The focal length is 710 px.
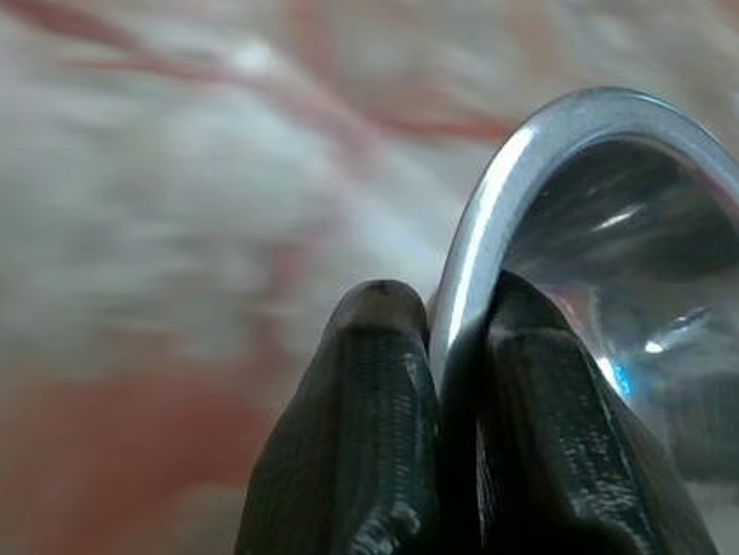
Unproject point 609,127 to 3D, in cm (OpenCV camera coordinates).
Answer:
(3.7, -2.3, 10.7)

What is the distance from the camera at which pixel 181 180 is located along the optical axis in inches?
7.63

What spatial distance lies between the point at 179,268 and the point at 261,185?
38mm

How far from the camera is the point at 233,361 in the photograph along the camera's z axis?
6.74 inches

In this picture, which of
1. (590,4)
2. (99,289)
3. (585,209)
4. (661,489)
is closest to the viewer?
(661,489)

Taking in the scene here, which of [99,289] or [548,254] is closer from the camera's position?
[548,254]

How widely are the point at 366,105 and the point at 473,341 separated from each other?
6.87 inches

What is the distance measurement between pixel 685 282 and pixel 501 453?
10.0 cm

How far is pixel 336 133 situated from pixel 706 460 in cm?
14.2

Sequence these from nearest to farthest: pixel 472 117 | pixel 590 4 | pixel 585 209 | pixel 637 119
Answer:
1. pixel 637 119
2. pixel 585 209
3. pixel 472 117
4. pixel 590 4

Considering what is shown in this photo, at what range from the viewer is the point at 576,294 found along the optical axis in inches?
5.84

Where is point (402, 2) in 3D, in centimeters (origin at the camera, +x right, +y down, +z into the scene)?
(1.3, -11.1, 28.0)

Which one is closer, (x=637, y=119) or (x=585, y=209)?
(x=637, y=119)

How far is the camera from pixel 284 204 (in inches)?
7.99

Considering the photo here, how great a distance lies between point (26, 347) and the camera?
15.5cm

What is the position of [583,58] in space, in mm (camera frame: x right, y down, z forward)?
(96, -98, 309)

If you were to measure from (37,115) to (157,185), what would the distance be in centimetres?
3.7

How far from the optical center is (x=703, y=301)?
0.487 feet

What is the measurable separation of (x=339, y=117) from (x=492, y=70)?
8.1 centimetres

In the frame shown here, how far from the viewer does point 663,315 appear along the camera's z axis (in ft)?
0.496

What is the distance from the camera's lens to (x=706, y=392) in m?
0.152

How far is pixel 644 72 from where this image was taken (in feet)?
1.058

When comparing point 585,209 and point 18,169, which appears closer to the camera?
point 585,209
